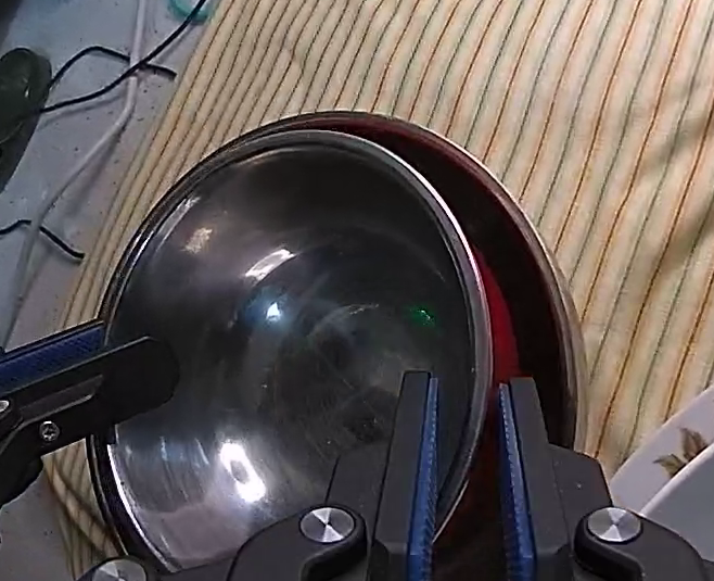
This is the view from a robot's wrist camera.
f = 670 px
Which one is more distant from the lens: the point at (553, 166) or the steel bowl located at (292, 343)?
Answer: The point at (553, 166)
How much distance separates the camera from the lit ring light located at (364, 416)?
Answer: I don't see a lit ring light.
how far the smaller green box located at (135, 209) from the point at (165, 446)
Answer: I can't see the smaller green box here.
